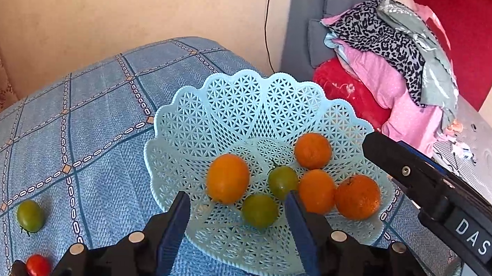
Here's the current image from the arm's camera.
Question: Could a parallel gripper set to 1.3 centimetres close around the green tomato @ (260, 209)?
1. Yes
2. No
Answer: 2.

Question: How far into the scene is the blue checked cloth, counting from the camera?
1. 11.3 centimetres
2. 21.2 centimetres
3. 6.0 centimetres
Answer: 2.

Question: Find the distance between the green tomato @ (260, 209) and the camera.
1. 74.1 centimetres
2. 161.8 centimetres
3. 15.5 centimetres
4. 33.9 centimetres
Answer: 3.

Question: How far off is the pale blue lattice basket @ (242, 113) from the blue checked cloth @ (66, 148)?
1. 48.2 centimetres
2. 23.3 centimetres
Answer: 2.

